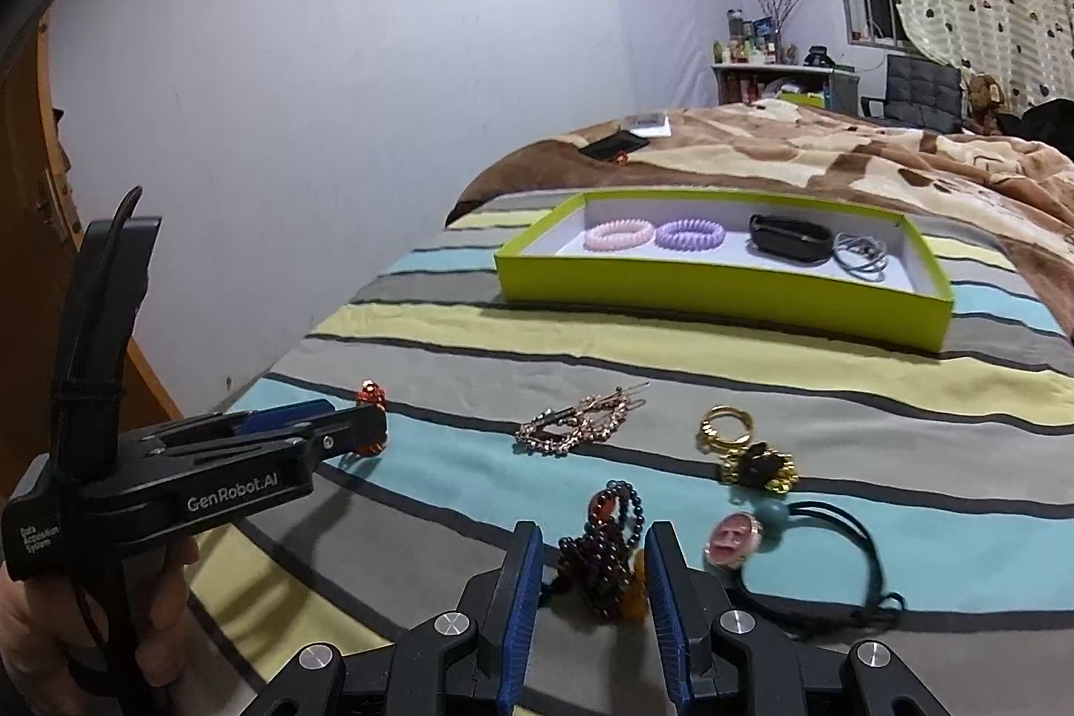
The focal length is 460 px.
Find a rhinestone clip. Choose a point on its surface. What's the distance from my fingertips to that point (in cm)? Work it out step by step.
Where the fingertips would meet: at (594, 548), depth ≈ 12.9 cm
Rhinestone clip: at (582, 425), depth ≈ 19.6 cm
Ahead = object depth - fingertip depth = 19.6 - 12.9 = 6.7 cm
Right of the fingertips ≈ -0.4 cm
Down from the fingertips ≈ -3.5 cm
Straight-line distance = √(ahead² + right² + down²) = √(6.7² + (-0.4)² + (-3.5)²) = 7.6 cm
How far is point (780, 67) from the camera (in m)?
1.724
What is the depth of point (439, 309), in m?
0.308
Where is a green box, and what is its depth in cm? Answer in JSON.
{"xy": [711, 299], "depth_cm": 23.5}
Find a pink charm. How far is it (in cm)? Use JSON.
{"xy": [734, 539], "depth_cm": 13.4}
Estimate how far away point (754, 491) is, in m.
0.158
